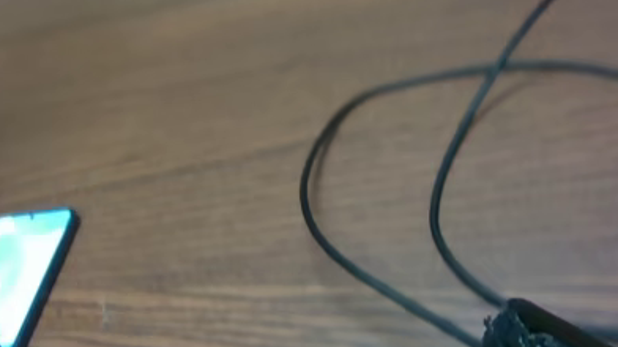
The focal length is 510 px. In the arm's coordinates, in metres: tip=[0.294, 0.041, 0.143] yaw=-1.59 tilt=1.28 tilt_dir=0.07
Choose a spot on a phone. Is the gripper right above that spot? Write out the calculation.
Phone: pixel (19, 275)
Going straight down, the gripper lands: below the picture
Error right in the picture ≈ -0.203 m
Error up in the picture ≈ 0.140 m
Picture right, in the arm's axes = (cos(yaw), sin(yaw)) = (cos(-1.59), sin(-1.59)) = (-0.019, -1.000)
Picture up, in the arm's axes = (-sin(yaw), cos(yaw)) = (1.000, -0.019)
Move = error right × picture right + error up × picture up = -0.203 × (-0.019, -1.000) + 0.140 × (1.000, -0.019) = (0.144, 0.200) m
New position = tip + move = (0.294, 0.041) + (0.144, 0.200) = (0.438, 0.241) m
Distance to move = √(0.144² + 0.200²) = 0.246 m
Lined up (within 0.02 m)? 0.246 ≥ 0.02, so no
